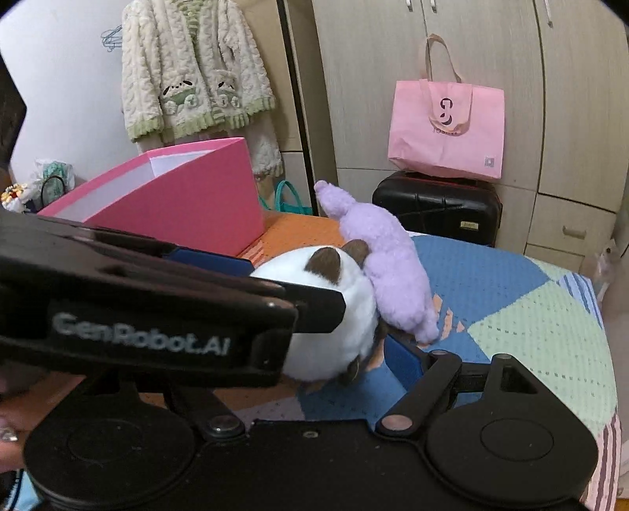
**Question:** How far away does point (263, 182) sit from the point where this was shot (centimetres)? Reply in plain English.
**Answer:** Roughly 117.0 centimetres from the viewpoint.

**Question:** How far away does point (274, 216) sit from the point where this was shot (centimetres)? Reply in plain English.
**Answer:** Roughly 36.0 centimetres from the viewpoint.

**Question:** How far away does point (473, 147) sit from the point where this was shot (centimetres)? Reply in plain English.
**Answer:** Roughly 61.5 centimetres from the viewpoint.

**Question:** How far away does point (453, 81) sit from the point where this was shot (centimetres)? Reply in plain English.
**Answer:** Roughly 63.8 centimetres from the viewpoint.

